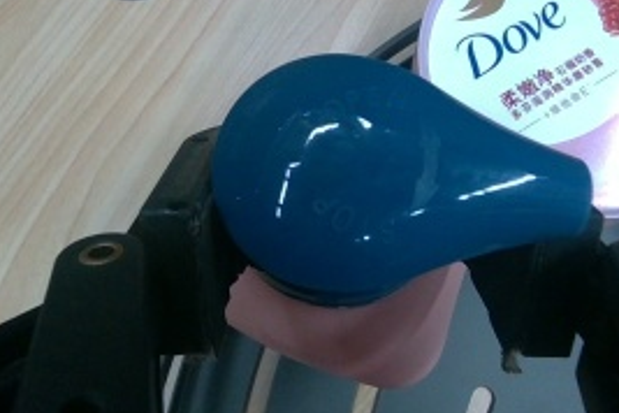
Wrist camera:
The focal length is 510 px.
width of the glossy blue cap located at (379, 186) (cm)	4.6
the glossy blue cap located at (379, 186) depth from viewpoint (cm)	7.5
